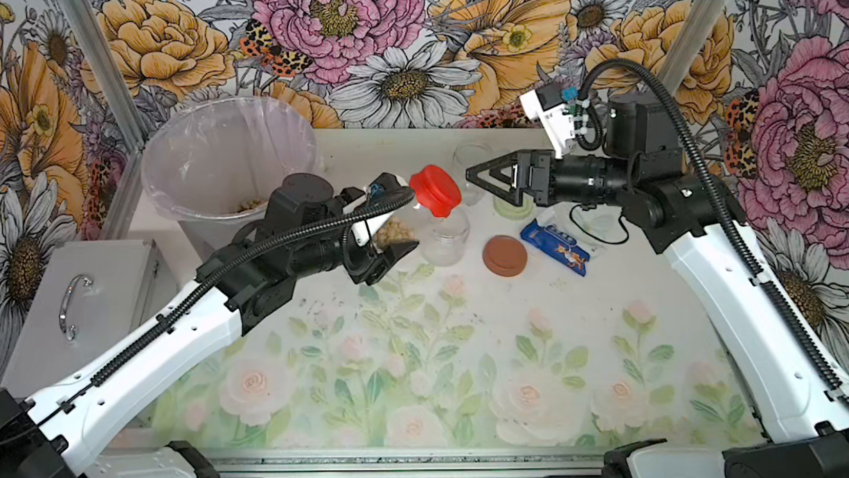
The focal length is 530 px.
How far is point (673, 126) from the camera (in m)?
0.471
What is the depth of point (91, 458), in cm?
42.7
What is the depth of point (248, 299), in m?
0.518
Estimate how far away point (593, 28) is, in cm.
106.9
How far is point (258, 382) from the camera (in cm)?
87.2
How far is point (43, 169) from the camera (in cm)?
91.6
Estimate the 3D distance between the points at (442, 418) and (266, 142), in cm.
54.2
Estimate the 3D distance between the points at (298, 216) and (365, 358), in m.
0.443
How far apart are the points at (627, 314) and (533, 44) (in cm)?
55.9
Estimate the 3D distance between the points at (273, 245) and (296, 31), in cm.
70.4
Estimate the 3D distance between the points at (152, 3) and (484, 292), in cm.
84.2
